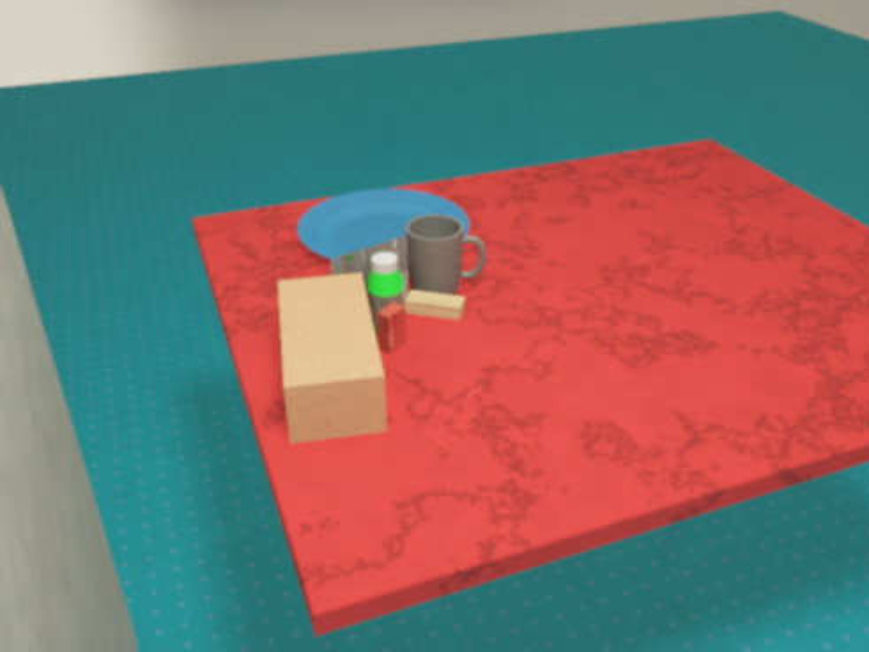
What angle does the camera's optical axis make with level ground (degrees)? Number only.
33
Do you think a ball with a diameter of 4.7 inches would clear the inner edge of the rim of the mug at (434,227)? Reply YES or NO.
NO
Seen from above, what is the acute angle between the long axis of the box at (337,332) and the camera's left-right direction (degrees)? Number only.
80
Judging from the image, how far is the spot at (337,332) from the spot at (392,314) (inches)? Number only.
3.6
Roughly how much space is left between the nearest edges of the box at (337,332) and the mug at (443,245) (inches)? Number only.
3.4
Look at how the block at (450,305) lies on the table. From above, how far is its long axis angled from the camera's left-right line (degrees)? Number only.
15
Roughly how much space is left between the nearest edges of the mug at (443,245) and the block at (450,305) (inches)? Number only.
0.3
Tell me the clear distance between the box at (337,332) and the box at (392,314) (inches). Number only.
0.4
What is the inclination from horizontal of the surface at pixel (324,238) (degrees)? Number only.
18
